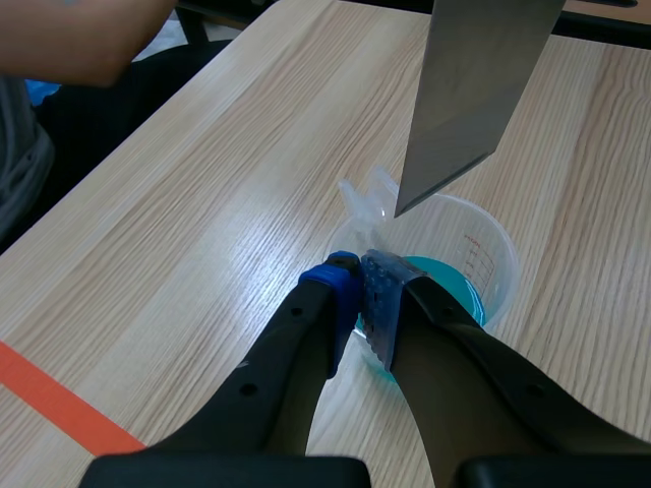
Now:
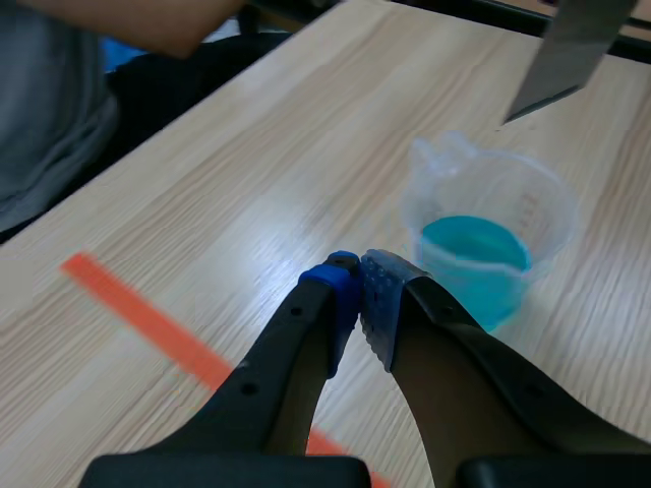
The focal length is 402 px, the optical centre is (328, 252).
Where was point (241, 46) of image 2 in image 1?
[177, 61]
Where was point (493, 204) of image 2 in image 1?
[436, 244]
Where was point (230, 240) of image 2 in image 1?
[160, 305]
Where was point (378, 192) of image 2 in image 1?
[319, 228]
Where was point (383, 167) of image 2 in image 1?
[324, 196]
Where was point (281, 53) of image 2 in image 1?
[208, 73]
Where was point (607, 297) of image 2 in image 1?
[573, 325]
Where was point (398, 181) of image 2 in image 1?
[340, 212]
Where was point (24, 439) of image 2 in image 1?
out of view
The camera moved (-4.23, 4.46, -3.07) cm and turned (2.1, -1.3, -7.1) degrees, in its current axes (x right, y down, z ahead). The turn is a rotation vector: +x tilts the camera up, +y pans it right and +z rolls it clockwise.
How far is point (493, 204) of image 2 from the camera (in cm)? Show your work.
In image 1: (436, 244)
Lens distortion: small
With the camera's turn undone = (436, 244) rotated by (-2.1, 1.3, 7.1) degrees = (445, 273)
Shift in y = 273 − 204 = 69 px
Pixels from centre = 273 − 252 = 21 px
Depth = (focal length × move down − pixels from centre × move ahead) / shift = (402 × 4.46 − 21 × (-3.07)) / 69 = (1792.92 − (-64.47)) / 69 = 1857.39 / 69 = 26.9 cm
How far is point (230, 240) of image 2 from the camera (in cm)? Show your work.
In image 1: (160, 305)
Lens distortion: small
With the camera's turn undone = (160, 305) rotated by (-2.1, 1.3, 7.1) degrees = (164, 299)
Shift in x = 164 − 230 = -66 px
Pixels from centre = 164 − 328 = -164 px
Depth = (focal length × move right − pixels from centre × move ahead) / shift = (402 × (-4.23) − (-164) × (-3.07)) / (-66) = (-1700.46 − 503.48) / (-66) = -2203.94 / (-66) = 33.4 cm
